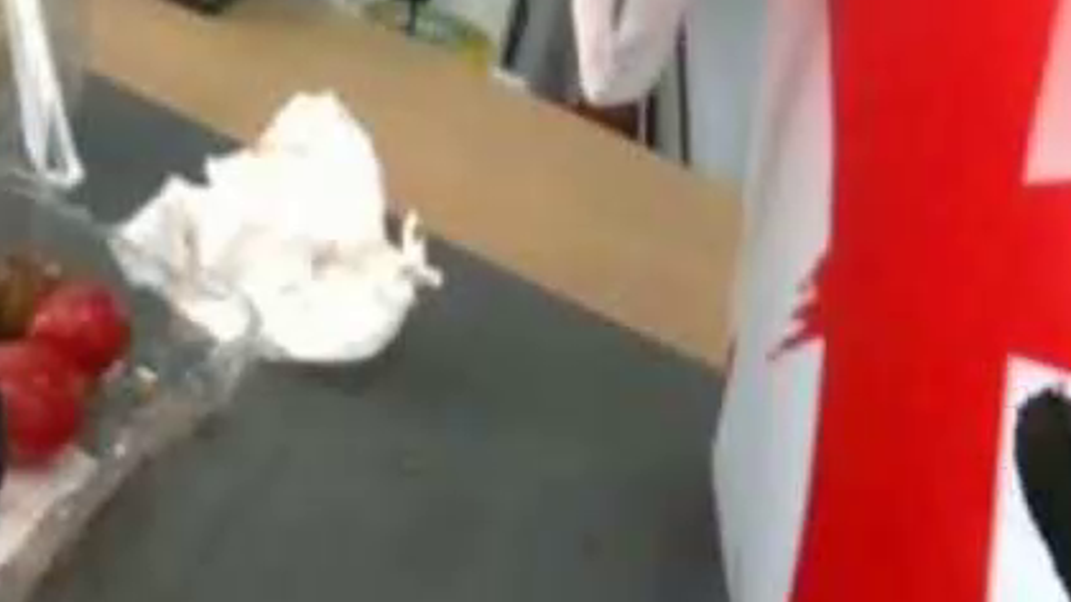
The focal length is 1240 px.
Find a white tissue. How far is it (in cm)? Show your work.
Position in the image: (284, 233)
Edges: (196, 319), (384, 192)
Size in the image = √((384 - 196)² + (319 - 192)²) = 227 px
True size ≈ 7.7 cm
Distance = focal length · true size / size in the image = 1240 · 7.7 / 227 = 42.1 cm
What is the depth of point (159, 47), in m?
0.652
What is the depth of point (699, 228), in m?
0.726
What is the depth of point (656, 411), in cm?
50.3
